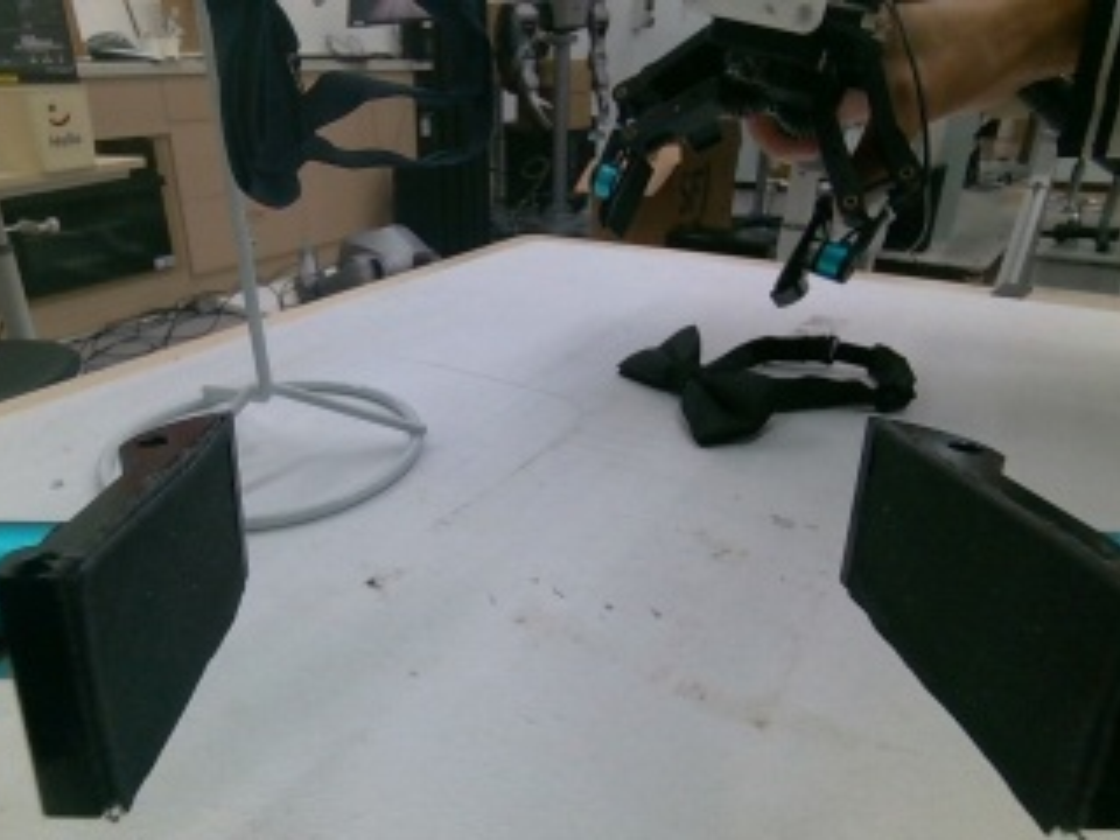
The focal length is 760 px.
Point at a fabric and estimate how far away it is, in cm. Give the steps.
Pixel: (733, 397)
Edges: (641, 382), (909, 403)
Span in pixels = √((909 - 641)² + (403 - 382)²) = 269 px
Actual span ≈ 12.3 cm
Depth = focal length · actual span / span in pixels = 760 · 12.3 / 269 = 34.8 cm
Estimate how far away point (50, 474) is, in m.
0.317
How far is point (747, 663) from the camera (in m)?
0.208
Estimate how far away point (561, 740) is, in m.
0.186
